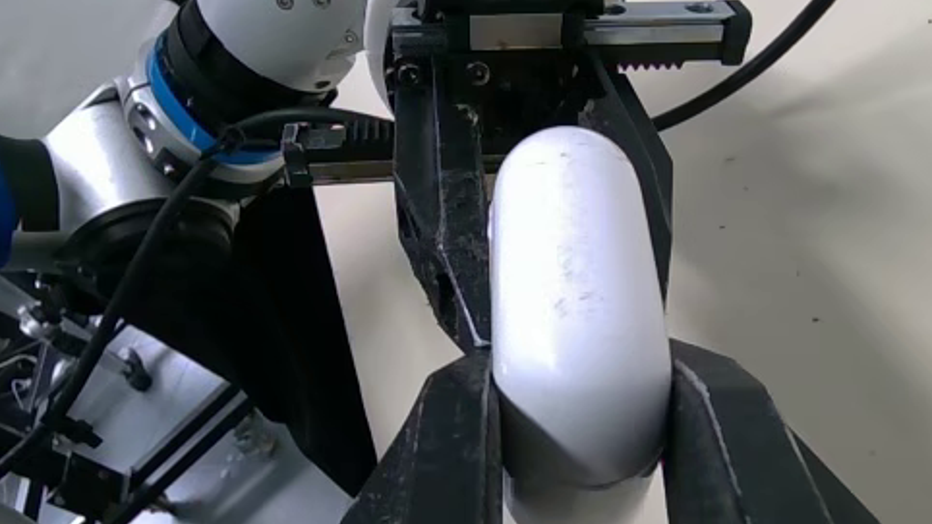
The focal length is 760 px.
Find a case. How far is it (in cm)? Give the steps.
Location: (577, 323)
Edges: (491, 341), (665, 336)
Apparent span = sqrt((665 - 491)^2 + (341 - 336)^2) = 174 px
True span: about 2.0 cm
Depth = focal length * true span / apparent span = 760 * 2.0 / 174 = 8.7 cm
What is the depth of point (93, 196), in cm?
29.8
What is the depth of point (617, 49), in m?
0.165
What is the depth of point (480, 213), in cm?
12.5
